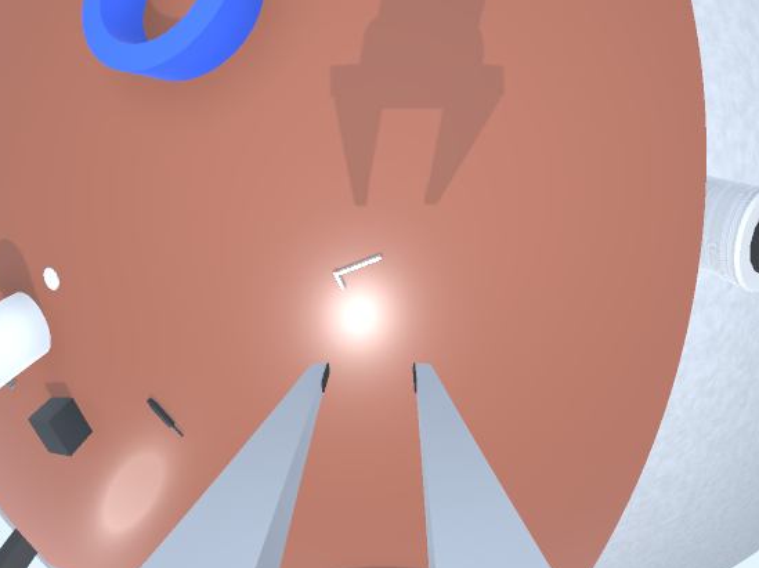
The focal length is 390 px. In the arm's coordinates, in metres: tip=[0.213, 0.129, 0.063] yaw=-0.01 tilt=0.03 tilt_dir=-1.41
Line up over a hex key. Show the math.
Hex key: pixel (353, 268)
Where the gripper would land: (378, 281)
Offset right in the image ≈ -0.015 m
Offset up in the image ≈ 0.009 m
Image right, in the arm's axes = (cos(yaw), sin(yaw)) = (cos(-0.01), sin(-0.01)) = (1.000, -0.010)
Image up, in the arm's axes = (-sin(yaw), cos(yaw)) = (0.010, 1.000)
Move = offset right × image right + offset up × image up = -0.015 × (1.000, -0.010) + 0.009 × (0.010, 1.000) = (-0.015, 0.009) m
Target = tip + move = (0.213, 0.129) + (-0.015, 0.009) = (0.198, 0.138) m
Distance to move = √((-0.015)² + 0.009²) = 0.017 m
Lined up before the move (within 0.02 m)? 0.017 < 0.02, so yes
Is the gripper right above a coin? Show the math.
Coin: pixel (51, 278)
Where the gripper would land: (378, 281)
Offset right in the image ≈ -0.283 m
Offset up in the image ≈ -0.002 m
Image right, in the arm's axes = (cos(yaw), sin(yaw)) = (cos(-0.01), sin(-0.01)) = (1.000, -0.010)
Image up, in the arm's axes = (-sin(yaw), cos(yaw)) = (0.010, 1.000)
Move = offset right × image right + offset up × image up = -0.283 × (1.000, -0.010) + (-0.002) × (0.010, 1.000) = (-0.283, 0.001) m
Target = tip + move = (0.213, 0.129) + (-0.283, 0.001) = (-0.070, 0.130) m
Distance to move = √((-0.283)² + 0.001²) = 0.283 m
Lined up (within 0.02 m)? 0.283 ≥ 0.02, so no
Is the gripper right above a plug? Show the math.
Plug: pixel (163, 415)
Where the gripper would land: (378, 281)
Offset right in the image ≈ -0.188 m
Offset up in the image ≈ -0.123 m
Image right, in the arm's axes = (cos(yaw), sin(yaw)) = (cos(-0.01), sin(-0.01)) = (1.000, -0.010)
Image up, in the arm's axes = (-sin(yaw), cos(yaw)) = (0.010, 1.000)
Move = offset right × image right + offset up × image up = -0.188 × (1.000, -0.010) + (-0.123) × (0.010, 1.000) = (-0.189, -0.121) m
Target = tip + move = (0.213, 0.129) + (-0.189, -0.121) = (0.024, 0.008) m
Distance to move = √((-0.189)² + (-0.121)²) = 0.224 m
Lined up (within 0.02 m)? 0.224 ≥ 0.02, so no
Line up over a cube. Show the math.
Cube: pixel (60, 426)
Where the gripper would land: (378, 281)
Offset right in the image ≈ -0.314 m
Offset up in the image ≈ -0.145 m
Image right, in the arm's axes = (cos(yaw), sin(yaw)) = (cos(-0.01), sin(-0.01)) = (1.000, -0.010)
Image up, in the arm's axes = (-sin(yaw), cos(yaw)) = (0.010, 1.000)
Move = offset right × image right + offset up × image up = -0.314 × (1.000, -0.010) + (-0.145) × (0.010, 1.000) = (-0.315, -0.142) m
Target = tip + move = (0.213, 0.129) + (-0.315, -0.142) = (-0.102, -0.013) m
Distance to move = √((-0.315)² + (-0.142)²) = 0.346 m
Lined up before the move (within 0.02 m)? 0.346 ≥ 0.02, so no
